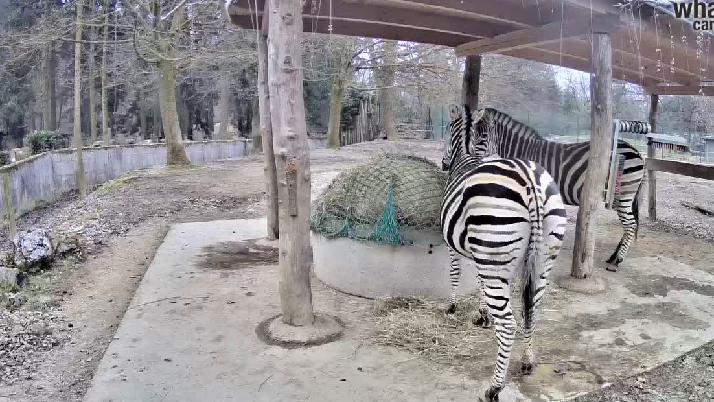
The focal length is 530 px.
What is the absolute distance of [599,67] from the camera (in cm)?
575

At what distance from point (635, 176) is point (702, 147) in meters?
8.72

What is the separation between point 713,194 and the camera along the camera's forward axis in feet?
42.1

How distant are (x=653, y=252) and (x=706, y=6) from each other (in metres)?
4.51

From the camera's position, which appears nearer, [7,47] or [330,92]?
[7,47]

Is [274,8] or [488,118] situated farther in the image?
[488,118]

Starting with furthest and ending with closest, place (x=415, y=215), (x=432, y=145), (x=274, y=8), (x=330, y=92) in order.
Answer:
1. (x=330, y=92)
2. (x=432, y=145)
3. (x=415, y=215)
4. (x=274, y=8)

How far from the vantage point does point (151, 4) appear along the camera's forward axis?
40.2 feet

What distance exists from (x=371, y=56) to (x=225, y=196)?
10.2 m

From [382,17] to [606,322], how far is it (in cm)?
430

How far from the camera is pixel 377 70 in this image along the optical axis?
22.1 meters

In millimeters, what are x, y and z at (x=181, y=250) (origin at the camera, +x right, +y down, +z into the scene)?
(-2502, 708, 7567)

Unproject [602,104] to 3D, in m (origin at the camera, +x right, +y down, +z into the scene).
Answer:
(2.76, -1.09, 5.84)

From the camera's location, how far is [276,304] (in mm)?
5443

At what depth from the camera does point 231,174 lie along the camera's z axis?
16.1 meters

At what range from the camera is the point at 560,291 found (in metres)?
5.84

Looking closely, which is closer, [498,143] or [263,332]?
[263,332]

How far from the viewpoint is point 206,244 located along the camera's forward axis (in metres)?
7.92

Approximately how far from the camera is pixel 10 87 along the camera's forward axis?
94.6 ft

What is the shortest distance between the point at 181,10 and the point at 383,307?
13384mm

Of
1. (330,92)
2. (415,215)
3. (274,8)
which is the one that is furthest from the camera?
(330,92)

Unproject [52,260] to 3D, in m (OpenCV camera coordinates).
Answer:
(-4.15, 0.82, 7.30)

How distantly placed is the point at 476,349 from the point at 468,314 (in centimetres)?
68
